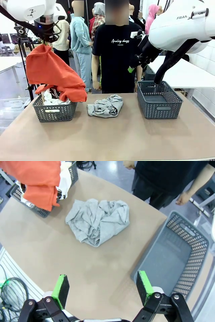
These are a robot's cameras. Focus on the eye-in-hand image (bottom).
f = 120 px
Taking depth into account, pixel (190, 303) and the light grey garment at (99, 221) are 0.569 m apart.
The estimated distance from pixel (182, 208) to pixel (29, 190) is 1.822 m.
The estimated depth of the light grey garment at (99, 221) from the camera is 0.463 m.
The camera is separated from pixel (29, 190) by 0.341 m.
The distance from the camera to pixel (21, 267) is 0.474 m.
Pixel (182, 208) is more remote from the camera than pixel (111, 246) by 1.007 m.
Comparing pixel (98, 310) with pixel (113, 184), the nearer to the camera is pixel (98, 310).
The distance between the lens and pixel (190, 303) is 0.439 m.
